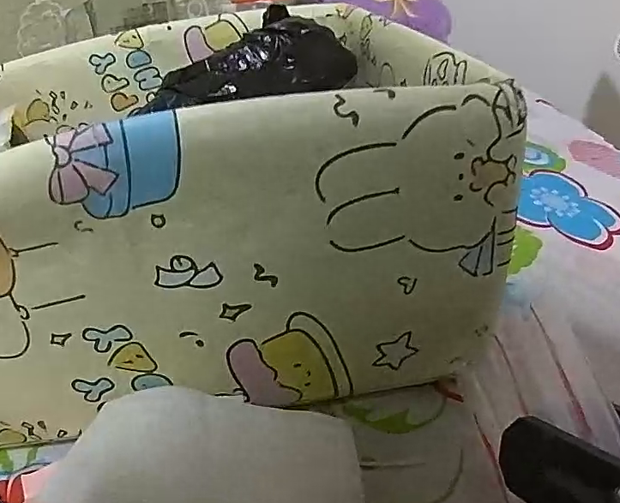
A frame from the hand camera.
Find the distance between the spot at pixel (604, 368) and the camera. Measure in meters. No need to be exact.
About 0.17m.
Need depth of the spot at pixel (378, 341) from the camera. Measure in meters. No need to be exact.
That's 0.14m.
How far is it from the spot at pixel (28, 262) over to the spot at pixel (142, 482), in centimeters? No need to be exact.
The distance is about 6cm.
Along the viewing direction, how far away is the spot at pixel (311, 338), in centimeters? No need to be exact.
I'd say 14cm.
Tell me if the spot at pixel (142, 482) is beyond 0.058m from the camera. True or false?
True
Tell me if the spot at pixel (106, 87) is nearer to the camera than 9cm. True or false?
False
